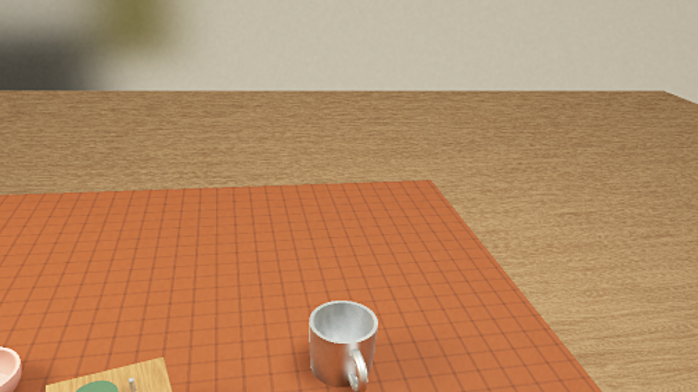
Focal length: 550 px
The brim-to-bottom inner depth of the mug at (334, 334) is 6 centimeters.
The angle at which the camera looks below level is 25°.
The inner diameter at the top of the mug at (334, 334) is 6 centimeters.
